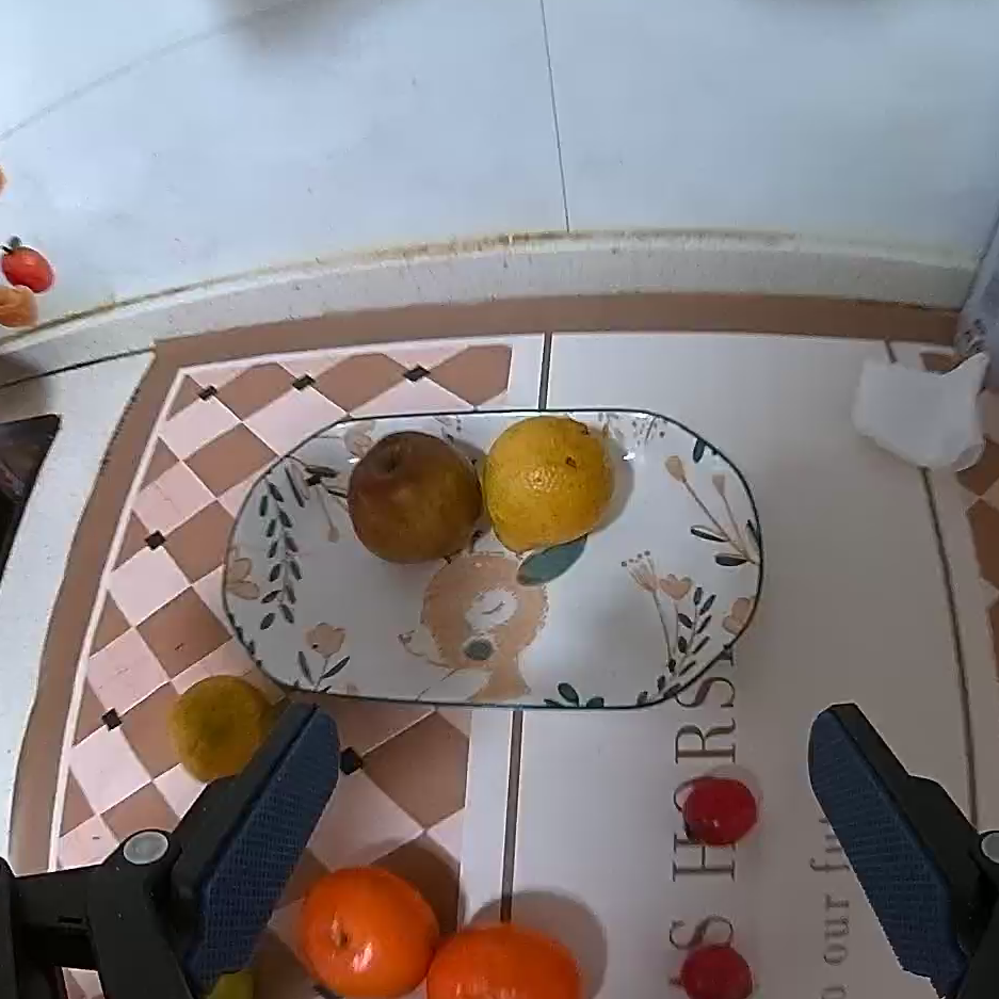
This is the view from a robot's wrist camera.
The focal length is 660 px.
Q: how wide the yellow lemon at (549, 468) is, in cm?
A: 5.9 cm.
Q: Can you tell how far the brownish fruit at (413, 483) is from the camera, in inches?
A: 11.5 in.
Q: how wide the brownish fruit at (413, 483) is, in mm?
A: 63 mm.
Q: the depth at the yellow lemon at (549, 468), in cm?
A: 29.0 cm.
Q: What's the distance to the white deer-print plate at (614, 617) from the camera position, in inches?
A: 12.4 in.
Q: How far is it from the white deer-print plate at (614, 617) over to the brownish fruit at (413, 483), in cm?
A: 11.4 cm.
